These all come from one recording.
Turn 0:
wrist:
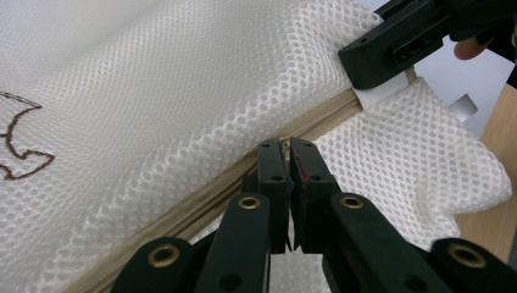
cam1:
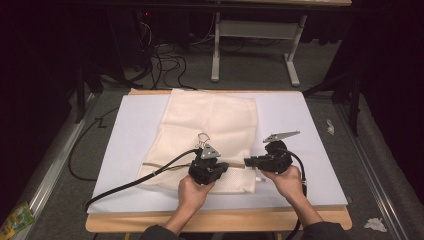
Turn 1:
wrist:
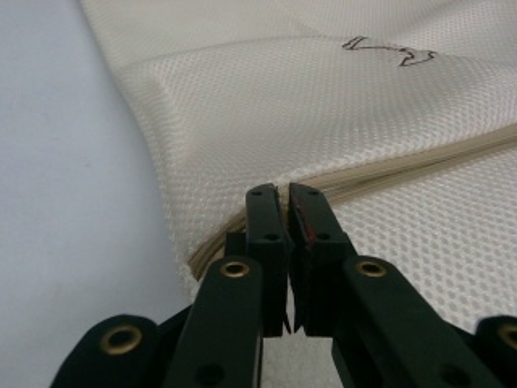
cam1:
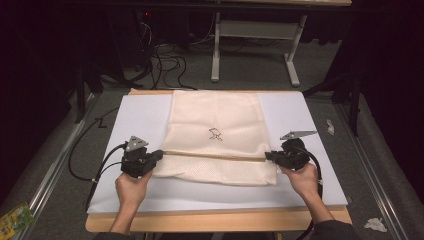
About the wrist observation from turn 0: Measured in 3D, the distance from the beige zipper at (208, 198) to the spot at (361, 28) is 117 mm.
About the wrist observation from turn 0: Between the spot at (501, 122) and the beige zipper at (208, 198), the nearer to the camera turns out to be the beige zipper at (208, 198).
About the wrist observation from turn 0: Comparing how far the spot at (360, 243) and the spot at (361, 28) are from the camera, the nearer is the spot at (360, 243).
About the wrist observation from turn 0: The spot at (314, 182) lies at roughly 74 mm from the camera.
